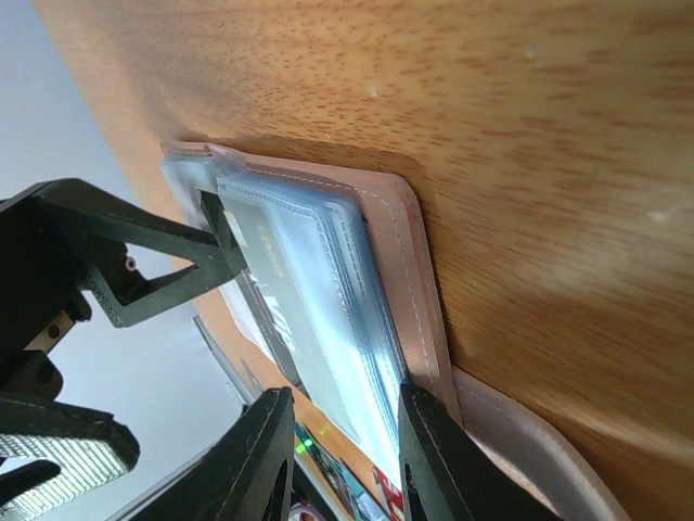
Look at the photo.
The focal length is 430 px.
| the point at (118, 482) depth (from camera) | 29in |
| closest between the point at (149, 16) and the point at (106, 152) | the point at (149, 16) |
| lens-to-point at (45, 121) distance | 19in |
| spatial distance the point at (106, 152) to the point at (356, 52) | 22in |
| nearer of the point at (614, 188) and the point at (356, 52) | the point at (614, 188) |
